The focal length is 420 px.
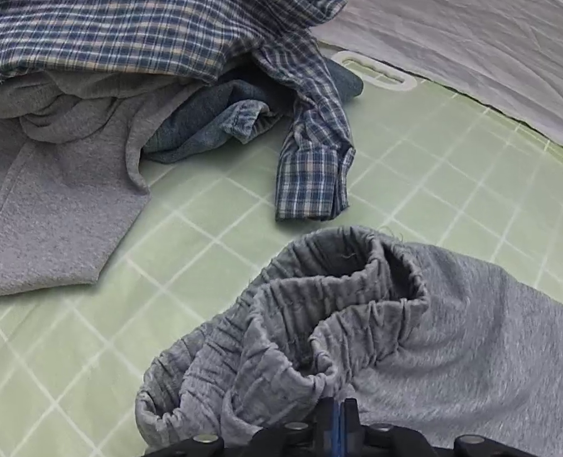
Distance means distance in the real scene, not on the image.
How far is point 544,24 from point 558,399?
0.393 metres

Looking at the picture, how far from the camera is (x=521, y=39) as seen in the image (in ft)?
1.230

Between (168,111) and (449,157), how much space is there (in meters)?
0.230

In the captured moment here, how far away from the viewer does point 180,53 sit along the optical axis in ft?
0.799

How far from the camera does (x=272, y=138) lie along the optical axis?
13.09 inches

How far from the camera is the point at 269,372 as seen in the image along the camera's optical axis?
14.4 cm

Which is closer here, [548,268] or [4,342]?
[4,342]

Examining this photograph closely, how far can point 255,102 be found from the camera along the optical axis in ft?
0.979

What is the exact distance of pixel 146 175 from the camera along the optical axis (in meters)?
0.300

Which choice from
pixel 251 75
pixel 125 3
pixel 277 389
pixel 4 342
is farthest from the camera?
pixel 251 75

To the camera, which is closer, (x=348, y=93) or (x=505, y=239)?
(x=505, y=239)

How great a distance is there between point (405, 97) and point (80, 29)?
0.303 meters

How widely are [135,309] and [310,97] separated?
18.4cm

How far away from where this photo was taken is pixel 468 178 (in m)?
0.322

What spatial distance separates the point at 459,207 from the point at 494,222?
0.098 ft

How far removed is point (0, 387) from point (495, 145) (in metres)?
0.443

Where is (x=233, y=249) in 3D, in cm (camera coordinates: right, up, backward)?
(-3.0, -1.3, -25.9)

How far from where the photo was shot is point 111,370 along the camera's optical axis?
0.670 ft

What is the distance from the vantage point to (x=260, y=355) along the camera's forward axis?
0.148 metres

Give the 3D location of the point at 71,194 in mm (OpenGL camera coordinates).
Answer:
(-151, 30, -271)

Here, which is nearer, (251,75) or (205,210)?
(205,210)

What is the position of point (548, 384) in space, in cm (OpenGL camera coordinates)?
(14.5, -8.1, -18.1)

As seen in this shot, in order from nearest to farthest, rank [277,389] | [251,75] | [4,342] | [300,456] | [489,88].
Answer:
1. [300,456]
2. [277,389]
3. [4,342]
4. [251,75]
5. [489,88]
